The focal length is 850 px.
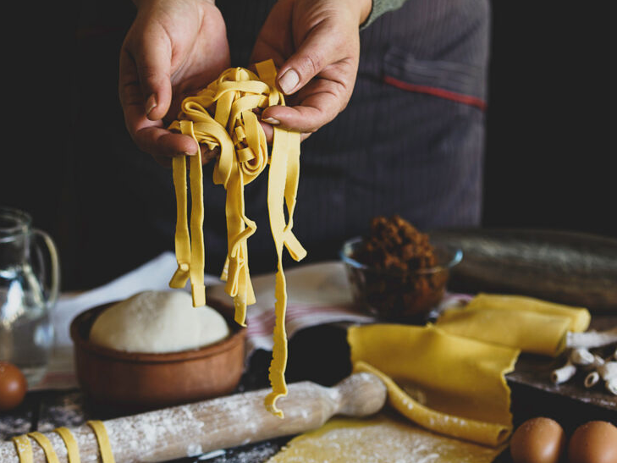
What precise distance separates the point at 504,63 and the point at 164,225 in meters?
1.36

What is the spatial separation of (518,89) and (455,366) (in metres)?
1.60

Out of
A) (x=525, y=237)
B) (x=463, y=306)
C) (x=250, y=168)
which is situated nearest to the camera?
(x=250, y=168)

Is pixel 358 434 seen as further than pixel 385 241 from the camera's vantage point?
No

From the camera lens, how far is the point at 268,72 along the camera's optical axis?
1.07 meters

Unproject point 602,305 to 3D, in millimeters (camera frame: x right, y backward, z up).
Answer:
(482, -1427, -122)

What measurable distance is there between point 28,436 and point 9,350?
0.26 meters

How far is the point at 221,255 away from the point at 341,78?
717mm

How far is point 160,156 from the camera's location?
1019 mm

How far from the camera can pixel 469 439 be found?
1.13 meters

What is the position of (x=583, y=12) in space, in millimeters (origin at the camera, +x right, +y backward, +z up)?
(777, -2451, 621)

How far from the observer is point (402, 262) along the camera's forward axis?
1.37 metres

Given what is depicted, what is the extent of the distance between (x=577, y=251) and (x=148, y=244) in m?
0.85

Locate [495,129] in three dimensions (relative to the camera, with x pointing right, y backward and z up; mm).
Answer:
(582, -2683, 319)

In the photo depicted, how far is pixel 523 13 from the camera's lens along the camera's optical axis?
8.32 feet

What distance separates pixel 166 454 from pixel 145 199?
0.75 m

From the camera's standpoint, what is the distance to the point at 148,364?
1105 millimetres

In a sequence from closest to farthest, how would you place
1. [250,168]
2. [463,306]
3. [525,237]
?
[250,168], [463,306], [525,237]

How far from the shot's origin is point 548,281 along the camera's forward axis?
1.47m

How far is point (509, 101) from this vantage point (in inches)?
104

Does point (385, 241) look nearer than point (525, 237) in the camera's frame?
Yes

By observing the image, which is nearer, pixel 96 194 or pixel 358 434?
pixel 358 434

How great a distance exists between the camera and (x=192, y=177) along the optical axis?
0.97 m
